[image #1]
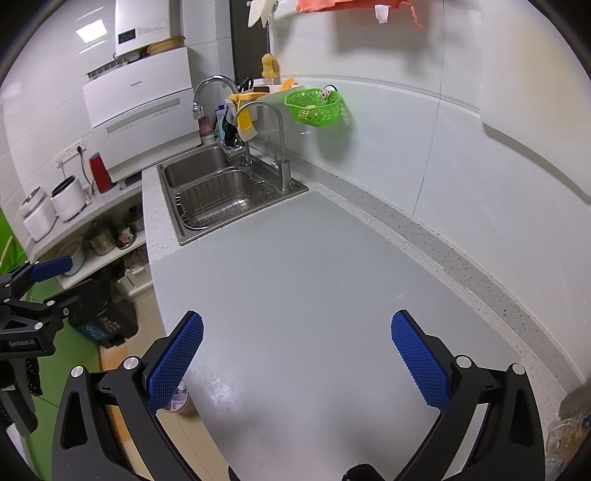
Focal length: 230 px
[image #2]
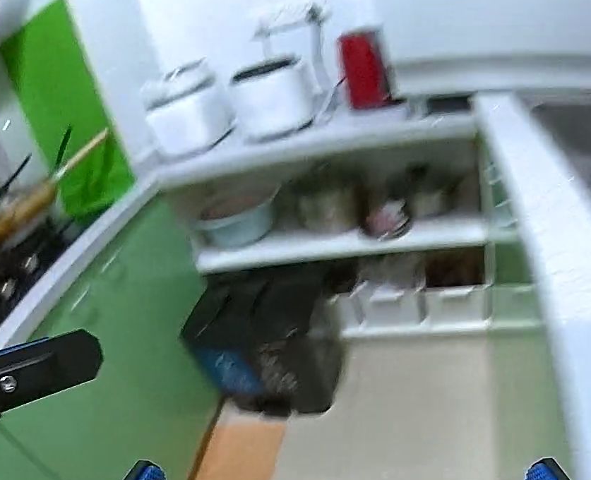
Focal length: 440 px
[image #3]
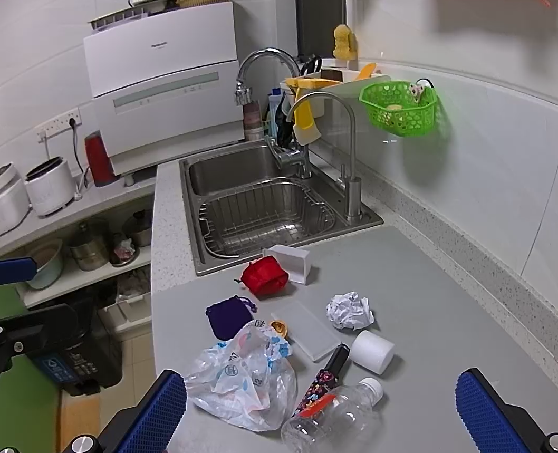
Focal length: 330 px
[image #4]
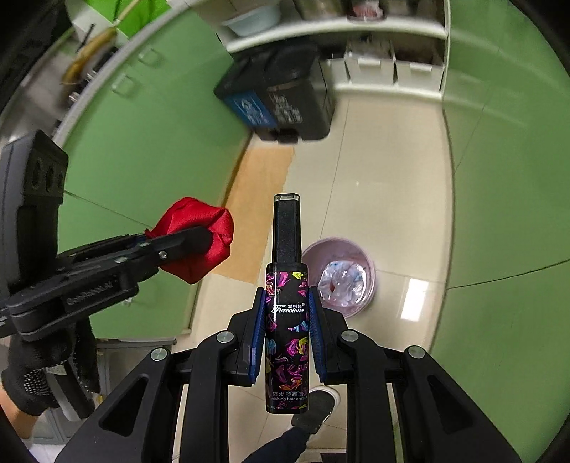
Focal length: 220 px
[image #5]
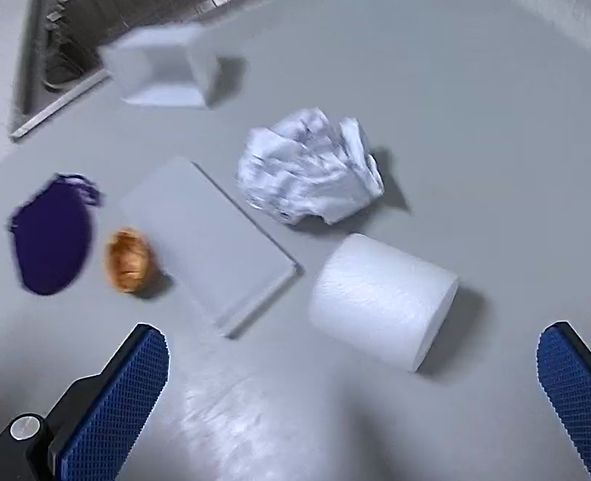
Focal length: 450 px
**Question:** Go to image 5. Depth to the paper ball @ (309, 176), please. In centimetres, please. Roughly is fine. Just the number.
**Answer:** 19

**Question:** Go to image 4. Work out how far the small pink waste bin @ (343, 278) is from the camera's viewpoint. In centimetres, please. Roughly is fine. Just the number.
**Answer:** 65

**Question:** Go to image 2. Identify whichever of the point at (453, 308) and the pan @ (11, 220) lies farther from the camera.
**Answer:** point at (453, 308)

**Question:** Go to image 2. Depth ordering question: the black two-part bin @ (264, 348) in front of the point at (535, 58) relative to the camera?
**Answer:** nope

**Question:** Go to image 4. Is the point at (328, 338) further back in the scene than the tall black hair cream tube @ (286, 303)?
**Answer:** nope

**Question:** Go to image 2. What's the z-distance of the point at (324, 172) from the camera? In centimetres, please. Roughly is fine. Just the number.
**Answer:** 141

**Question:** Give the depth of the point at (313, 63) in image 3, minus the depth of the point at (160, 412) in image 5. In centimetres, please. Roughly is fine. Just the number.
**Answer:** 58

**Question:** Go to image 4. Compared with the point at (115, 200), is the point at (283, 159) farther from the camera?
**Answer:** yep

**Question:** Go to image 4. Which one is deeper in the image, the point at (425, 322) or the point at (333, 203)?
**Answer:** point at (333, 203)

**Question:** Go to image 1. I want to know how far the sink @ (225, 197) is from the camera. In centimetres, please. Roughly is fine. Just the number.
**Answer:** 86

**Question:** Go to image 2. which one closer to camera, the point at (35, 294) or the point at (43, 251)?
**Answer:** point at (35, 294)

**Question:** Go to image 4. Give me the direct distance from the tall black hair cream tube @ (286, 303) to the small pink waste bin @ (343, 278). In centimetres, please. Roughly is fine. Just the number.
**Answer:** 57

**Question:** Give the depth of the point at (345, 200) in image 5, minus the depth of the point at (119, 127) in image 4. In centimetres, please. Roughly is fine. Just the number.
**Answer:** -23

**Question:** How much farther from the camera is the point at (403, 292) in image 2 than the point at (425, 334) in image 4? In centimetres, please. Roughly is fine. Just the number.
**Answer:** 77

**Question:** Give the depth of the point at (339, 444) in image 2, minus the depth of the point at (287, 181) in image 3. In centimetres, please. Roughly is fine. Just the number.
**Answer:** 25

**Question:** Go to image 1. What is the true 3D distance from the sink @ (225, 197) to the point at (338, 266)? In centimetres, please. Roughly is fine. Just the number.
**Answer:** 60

